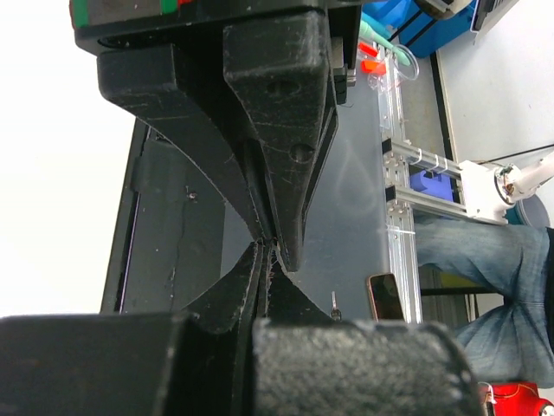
Pixel (414, 248) is more remote from the camera than pixel (249, 292) by 67 centimeters.
Pixel (437, 105) is more remote from the camera than pixel (527, 333) by 168 centimeters.
Pixel (363, 116) is more remote from the camera than pixel (345, 38) by 68 centimeters.
